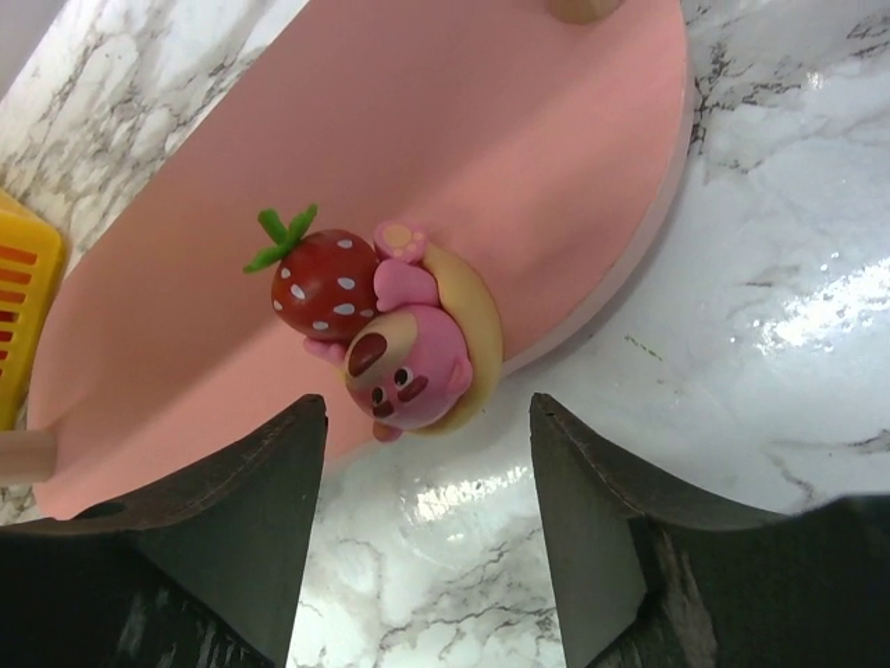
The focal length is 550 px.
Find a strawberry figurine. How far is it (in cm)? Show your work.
Location: (323, 284)
Opposite edges: (274, 245), (374, 317)
Span in pixels = sqrt((374 - 274)**2 + (317 - 245)**2) = 123 px
Physical span ~ 3.1 cm
Depth = focal length * physical span / span in pixels = 550 * 3.1 / 123 = 13.9 cm
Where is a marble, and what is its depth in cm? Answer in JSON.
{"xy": [733, 368], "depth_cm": 15.7}
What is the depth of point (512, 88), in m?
0.173
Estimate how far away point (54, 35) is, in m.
0.436
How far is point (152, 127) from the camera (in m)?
0.340
